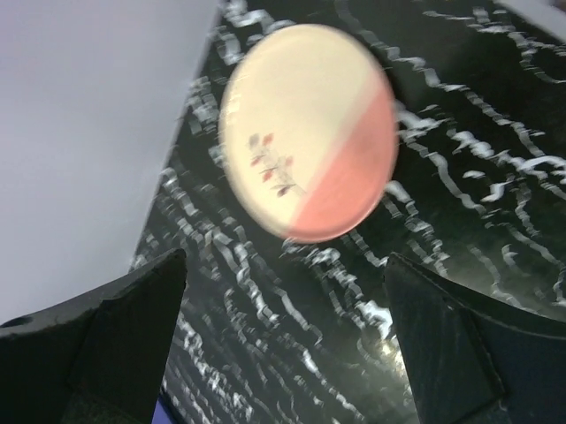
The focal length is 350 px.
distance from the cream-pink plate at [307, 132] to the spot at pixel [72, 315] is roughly 29.5 centimetres
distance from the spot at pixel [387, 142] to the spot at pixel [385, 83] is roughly 4.9 centimetres
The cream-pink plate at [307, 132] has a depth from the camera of 34.8 centimetres.
